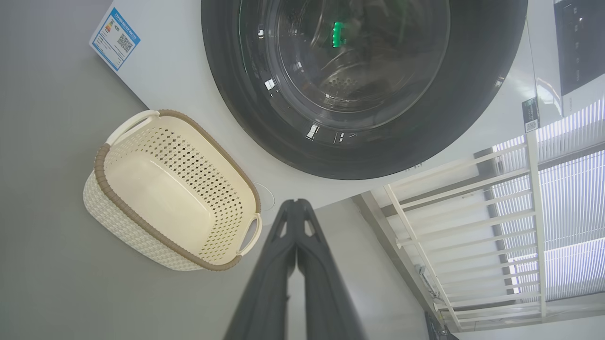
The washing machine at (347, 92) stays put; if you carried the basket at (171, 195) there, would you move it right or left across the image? right
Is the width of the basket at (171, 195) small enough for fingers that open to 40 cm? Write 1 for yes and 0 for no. 1
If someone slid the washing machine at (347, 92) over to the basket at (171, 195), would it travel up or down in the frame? down
